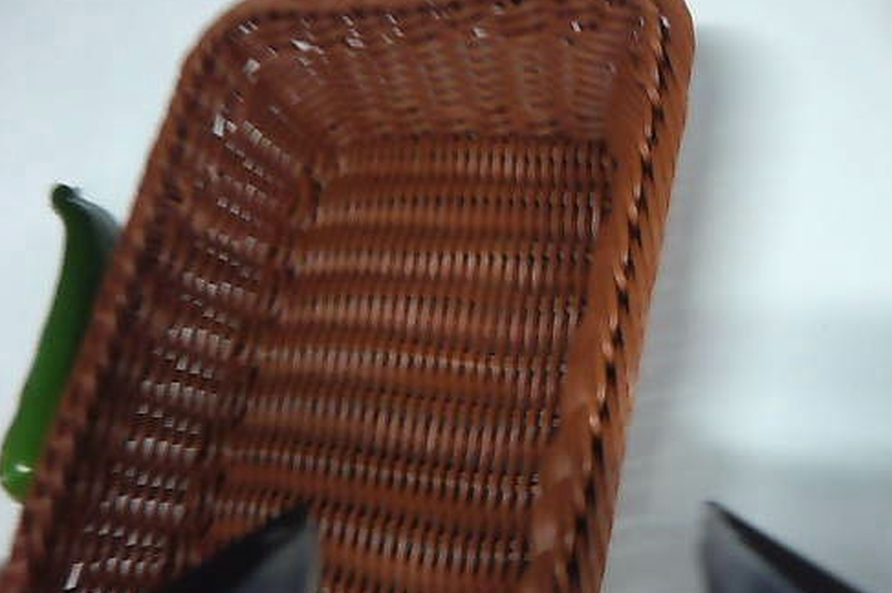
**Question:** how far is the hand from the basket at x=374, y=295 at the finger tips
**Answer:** The fingertips are 0.225 m from the basket at x=374, y=295.

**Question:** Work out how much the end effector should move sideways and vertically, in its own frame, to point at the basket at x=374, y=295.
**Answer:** To line the gripper up with the basket at x=374, y=295 in its own frame, it should move 0.055 m to the left and 0.022 m down.

